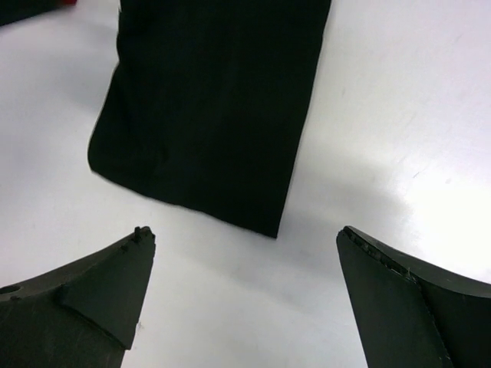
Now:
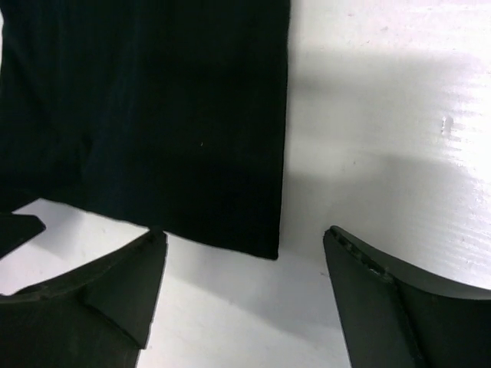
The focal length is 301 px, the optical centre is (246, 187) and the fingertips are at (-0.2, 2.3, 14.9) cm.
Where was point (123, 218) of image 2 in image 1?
[178, 203]
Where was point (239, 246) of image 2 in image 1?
[252, 226]
